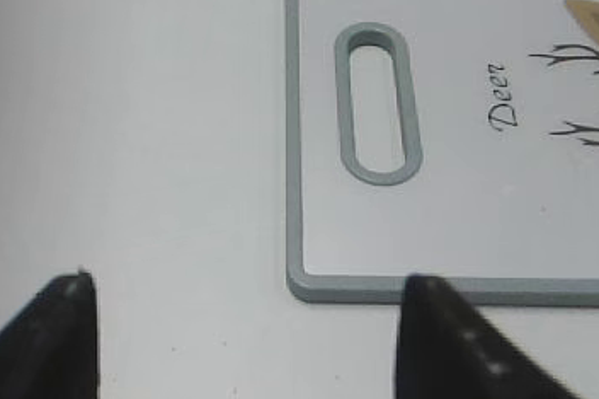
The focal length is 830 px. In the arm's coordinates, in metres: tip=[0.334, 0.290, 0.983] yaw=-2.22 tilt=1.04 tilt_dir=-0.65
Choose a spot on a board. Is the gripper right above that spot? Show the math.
Board: at (448, 227)
Spot straight below the gripper: below the picture
Offset right in the picture ≈ 0.098 m
Offset up in the picture ≈ 0.155 m
Picture right, in the arm's axes = (cos(yaw), sin(yaw)) = (cos(-2.22), sin(-2.22)) = (-0.605, -0.797)
Picture up, in the arm's axes = (-sin(yaw), cos(yaw)) = (0.797, -0.605)
Move = offset right · picture right + offset up · picture up = 0.098 · (-0.605, -0.797) + 0.155 · (0.797, -0.605) = (0.064, -0.172) m
New position = tip + move = (0.334, 0.290) + (0.064, -0.172) = (0.398, 0.118) m
Length of the move = √(0.064² + (-0.172)²) = 0.184 m
Lined up (within 0.02 m)? 0.184 ≥ 0.02, so no
